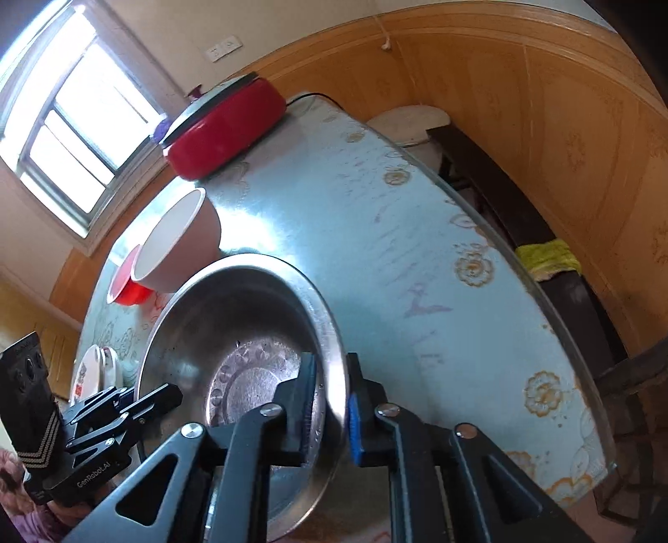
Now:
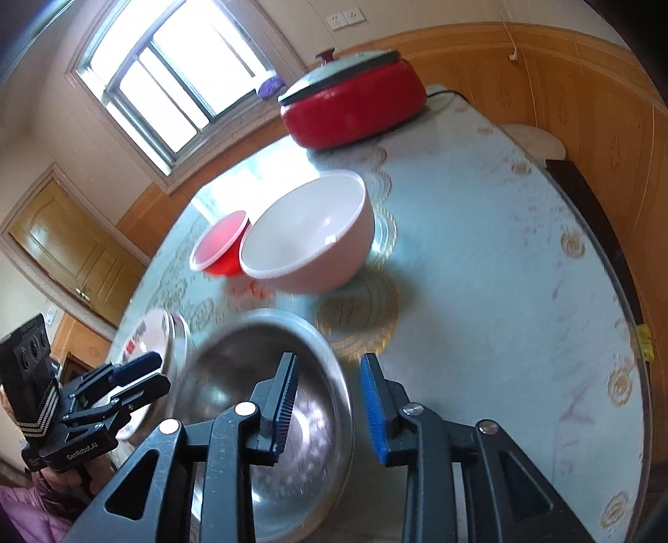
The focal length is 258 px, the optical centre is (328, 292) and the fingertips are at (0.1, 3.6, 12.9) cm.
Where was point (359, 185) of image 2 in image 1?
[200, 192]
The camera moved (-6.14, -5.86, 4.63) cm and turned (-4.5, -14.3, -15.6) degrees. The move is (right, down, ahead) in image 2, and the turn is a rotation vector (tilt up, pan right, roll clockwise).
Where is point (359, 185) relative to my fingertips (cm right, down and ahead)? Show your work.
Match in image 1: (200, 192)
Lens distortion: too large to triangulate
Depth ~ 19.7 cm
Right of the camera ~ 2.6 cm
Down from the camera ~ -8.7 cm
Offset = (right, down, depth) - fingertips = (2.6, -8.7, 19.7) - (0.1, 3.6, 12.9) = (2.5, -12.3, 6.8) cm
Is that point where the fingertips would close? no
